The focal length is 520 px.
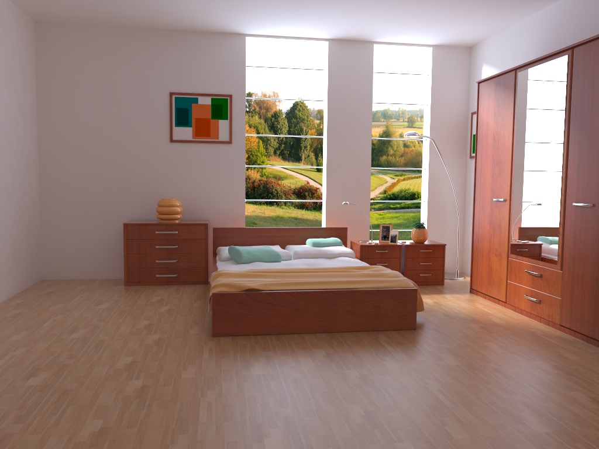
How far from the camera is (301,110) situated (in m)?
7.73

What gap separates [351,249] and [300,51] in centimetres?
386

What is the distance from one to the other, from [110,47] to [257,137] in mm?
2758

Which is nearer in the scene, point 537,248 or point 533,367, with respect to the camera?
point 533,367

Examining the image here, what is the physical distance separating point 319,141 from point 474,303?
157 inches

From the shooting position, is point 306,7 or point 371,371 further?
point 306,7

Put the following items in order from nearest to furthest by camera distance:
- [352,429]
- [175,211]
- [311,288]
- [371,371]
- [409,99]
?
[352,429], [371,371], [311,288], [175,211], [409,99]

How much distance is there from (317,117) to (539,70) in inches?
164

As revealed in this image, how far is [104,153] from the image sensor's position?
5346 mm

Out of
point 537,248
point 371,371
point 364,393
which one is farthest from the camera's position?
point 537,248

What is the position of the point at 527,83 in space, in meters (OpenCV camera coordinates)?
(1.78, -1.10, 4.05)

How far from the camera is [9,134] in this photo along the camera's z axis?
14.8 feet

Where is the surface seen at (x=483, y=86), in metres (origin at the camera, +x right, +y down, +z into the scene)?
(1.68, -1.25, 4.73)

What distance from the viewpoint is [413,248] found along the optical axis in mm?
5237

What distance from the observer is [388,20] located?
196 inches

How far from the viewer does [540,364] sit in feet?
9.80

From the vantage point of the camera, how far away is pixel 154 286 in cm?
507

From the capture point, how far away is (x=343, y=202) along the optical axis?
5.30 metres

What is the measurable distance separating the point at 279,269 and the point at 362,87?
2605 millimetres

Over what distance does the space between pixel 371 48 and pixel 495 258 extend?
2689mm

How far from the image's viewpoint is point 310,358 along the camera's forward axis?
10.00 ft

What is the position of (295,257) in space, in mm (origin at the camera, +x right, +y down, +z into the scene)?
(-36, 311, 4888)
